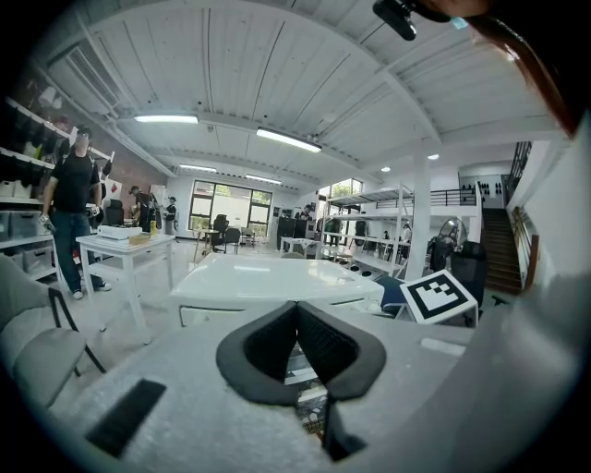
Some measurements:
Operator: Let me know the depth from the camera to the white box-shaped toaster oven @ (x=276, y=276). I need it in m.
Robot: approximately 0.29 m
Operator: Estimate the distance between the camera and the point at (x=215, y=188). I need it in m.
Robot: approximately 4.18 m
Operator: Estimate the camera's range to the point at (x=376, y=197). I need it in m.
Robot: approximately 2.57 m
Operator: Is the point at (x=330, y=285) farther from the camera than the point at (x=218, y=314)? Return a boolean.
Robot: true
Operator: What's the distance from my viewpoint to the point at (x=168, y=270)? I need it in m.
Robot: approximately 1.17 m
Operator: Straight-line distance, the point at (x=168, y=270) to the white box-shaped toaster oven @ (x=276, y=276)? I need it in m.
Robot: approximately 1.63 m
